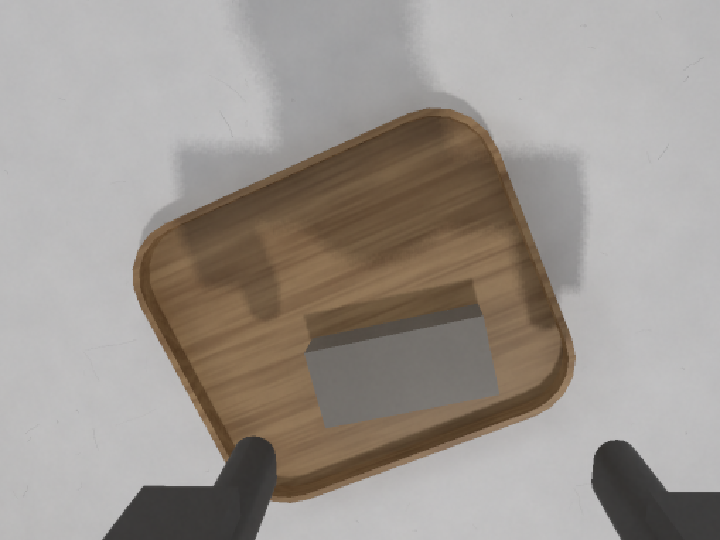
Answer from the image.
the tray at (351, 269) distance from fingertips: 3.1 inches
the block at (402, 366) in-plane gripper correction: left 0.4 inches, up 0.5 inches
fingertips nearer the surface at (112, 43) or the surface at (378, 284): the surface at (378, 284)
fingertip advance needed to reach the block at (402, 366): 1.6 inches
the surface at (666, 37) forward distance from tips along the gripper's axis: 2.3 inches
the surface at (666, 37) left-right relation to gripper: right
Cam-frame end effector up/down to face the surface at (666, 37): up
